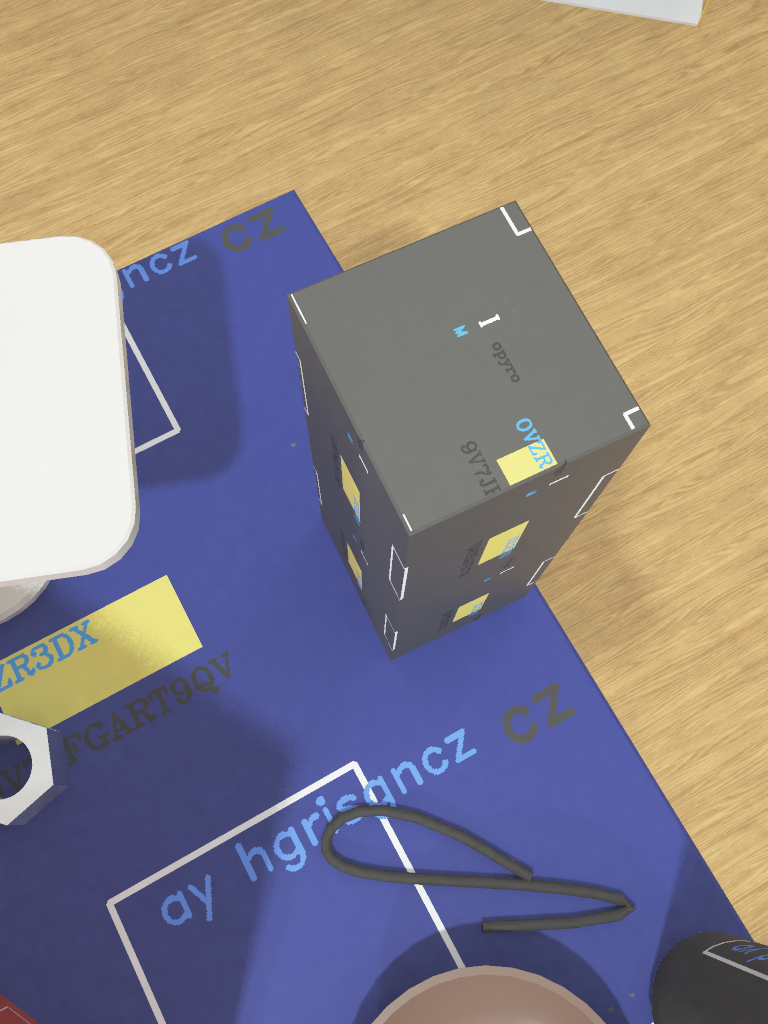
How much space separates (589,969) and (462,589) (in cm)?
17.0

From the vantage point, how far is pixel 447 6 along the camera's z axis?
5.551 feet

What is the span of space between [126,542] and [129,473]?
0.022m

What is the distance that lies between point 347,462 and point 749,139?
160.3 centimetres

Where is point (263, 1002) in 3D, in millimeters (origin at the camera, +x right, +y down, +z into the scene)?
(-47, 190, 375)

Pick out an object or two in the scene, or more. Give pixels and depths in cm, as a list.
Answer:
- box (455, 421): 23.5 cm

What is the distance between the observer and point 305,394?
29.7 cm

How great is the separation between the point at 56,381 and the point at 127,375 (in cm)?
2.2

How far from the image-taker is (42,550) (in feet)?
0.950

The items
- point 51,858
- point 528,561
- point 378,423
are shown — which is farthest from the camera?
point 51,858

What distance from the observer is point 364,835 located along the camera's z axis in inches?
15.51

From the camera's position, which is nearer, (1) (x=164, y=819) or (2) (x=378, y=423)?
(2) (x=378, y=423)

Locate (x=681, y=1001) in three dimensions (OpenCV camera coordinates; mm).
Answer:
(104, 172, 340)

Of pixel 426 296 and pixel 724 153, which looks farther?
pixel 724 153

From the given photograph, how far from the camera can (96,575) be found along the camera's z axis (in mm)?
424

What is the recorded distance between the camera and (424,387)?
0.238 m

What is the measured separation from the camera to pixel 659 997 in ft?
1.193

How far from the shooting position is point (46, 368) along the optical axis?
1.008 feet
